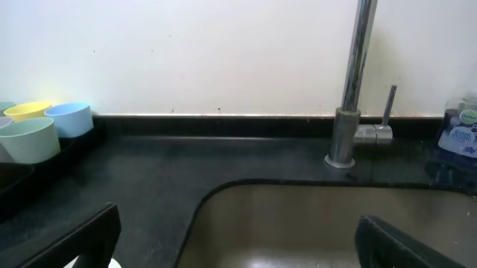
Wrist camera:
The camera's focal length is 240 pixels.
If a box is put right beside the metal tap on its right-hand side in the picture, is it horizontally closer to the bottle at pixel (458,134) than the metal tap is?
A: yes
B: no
A
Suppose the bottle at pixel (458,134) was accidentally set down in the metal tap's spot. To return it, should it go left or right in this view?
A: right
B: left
A
